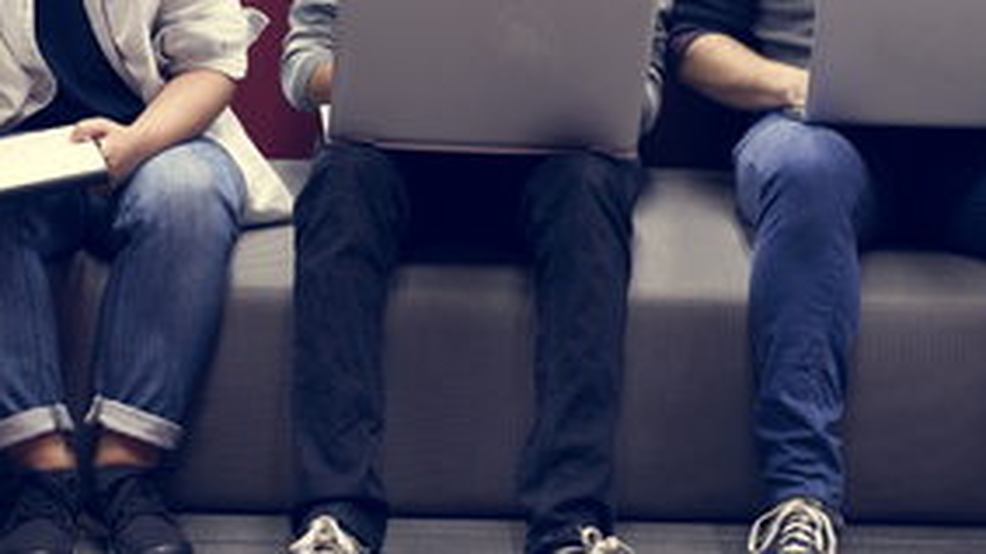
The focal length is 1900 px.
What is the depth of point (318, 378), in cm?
226.6
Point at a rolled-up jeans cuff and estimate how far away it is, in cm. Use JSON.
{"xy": [26, 426], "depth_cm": 235.1}
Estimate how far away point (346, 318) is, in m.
2.281
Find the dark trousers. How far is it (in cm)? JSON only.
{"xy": [566, 318], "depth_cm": 226.3}
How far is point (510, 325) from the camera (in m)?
2.438
